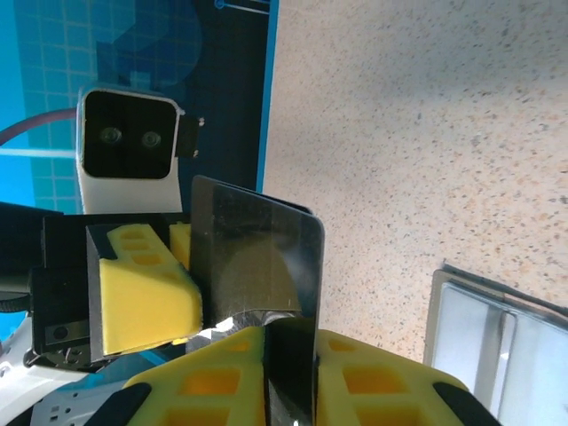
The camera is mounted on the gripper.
The depth offset of pixel x=334, y=90 relative to pixel x=43, y=353 is 27.0 cm.
Pixel x=469, y=63 and pixel x=385, y=98 differ in depth, and the closer of them is pixel x=469, y=63.
Looking through the camera, pixel x=199, y=387 is about 7.0 cm away.
The straight-line distance between pixel x=200, y=30 and pixel x=469, y=63 is 54.0 cm.
Taking depth into account, pixel x=385, y=98 and pixel x=43, y=353 are 33.4 cm apart.
In this image, the depth of pixel x=267, y=359 is roughly 7.5 cm.
From where the picture was taken, pixel x=200, y=30 is about 64.2 cm away.
The straight-line distance between pixel x=334, y=90 and pixel x=199, y=387 is 41.9 cm.
